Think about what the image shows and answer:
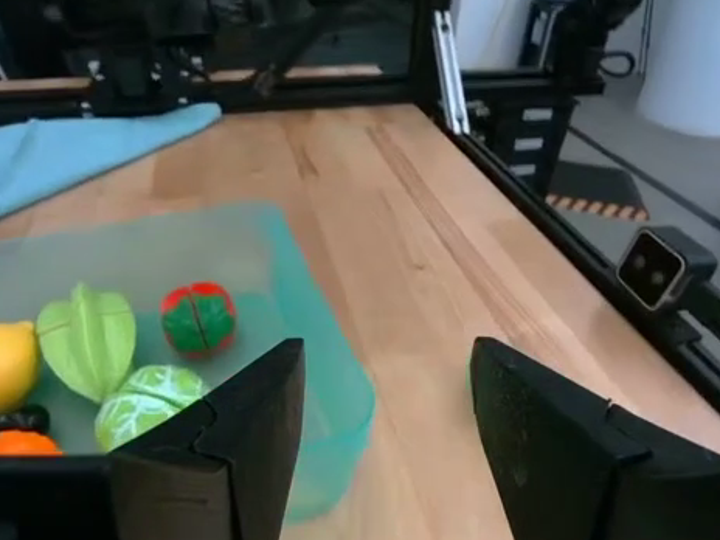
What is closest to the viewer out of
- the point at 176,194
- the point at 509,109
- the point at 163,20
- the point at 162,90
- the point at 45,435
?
the point at 45,435

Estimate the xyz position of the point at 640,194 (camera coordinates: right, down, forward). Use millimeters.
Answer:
(1334, -358, 2426)

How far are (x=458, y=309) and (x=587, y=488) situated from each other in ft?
0.94

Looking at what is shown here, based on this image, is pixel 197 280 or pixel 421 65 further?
pixel 421 65

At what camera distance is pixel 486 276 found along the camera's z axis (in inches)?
15.03

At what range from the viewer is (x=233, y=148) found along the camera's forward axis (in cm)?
54.4

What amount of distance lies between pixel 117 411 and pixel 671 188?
2823mm

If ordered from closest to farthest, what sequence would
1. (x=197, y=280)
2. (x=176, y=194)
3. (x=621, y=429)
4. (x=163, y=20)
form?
(x=621, y=429), (x=197, y=280), (x=176, y=194), (x=163, y=20)

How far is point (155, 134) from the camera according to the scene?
546mm

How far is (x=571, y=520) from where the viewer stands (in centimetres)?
6.8

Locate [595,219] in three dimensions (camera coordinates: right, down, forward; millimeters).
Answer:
(1004, -215, 2175)

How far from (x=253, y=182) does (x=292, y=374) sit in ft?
1.38

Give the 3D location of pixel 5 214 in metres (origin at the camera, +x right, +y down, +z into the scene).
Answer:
(-0.302, -0.047, 0.416)

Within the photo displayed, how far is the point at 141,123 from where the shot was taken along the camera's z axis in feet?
1.85

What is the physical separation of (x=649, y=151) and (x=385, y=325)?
10.066ft

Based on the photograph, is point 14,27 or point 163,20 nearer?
point 163,20

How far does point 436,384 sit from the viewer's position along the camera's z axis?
293 millimetres

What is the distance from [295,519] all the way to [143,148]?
1.405 feet

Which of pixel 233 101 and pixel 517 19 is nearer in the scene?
pixel 233 101

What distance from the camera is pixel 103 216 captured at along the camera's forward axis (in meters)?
0.42

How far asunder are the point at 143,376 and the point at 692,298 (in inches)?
12.72

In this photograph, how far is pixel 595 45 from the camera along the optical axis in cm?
70.5

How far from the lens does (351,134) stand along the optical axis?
59.2cm
